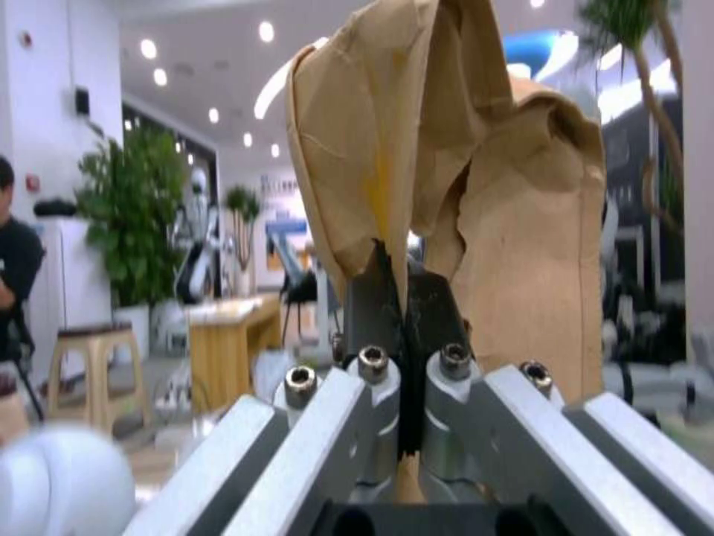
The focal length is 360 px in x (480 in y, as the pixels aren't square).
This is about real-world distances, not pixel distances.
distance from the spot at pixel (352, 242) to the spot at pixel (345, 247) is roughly 3 mm
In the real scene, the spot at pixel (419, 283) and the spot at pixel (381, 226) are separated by 26 mm, point to point.
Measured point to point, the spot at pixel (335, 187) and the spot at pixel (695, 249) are 1938 mm apart.
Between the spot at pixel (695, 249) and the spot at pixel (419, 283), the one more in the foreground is the spot at pixel (419, 283).
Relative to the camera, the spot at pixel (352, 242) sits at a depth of 147 mm.
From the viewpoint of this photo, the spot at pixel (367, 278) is 126 mm away.
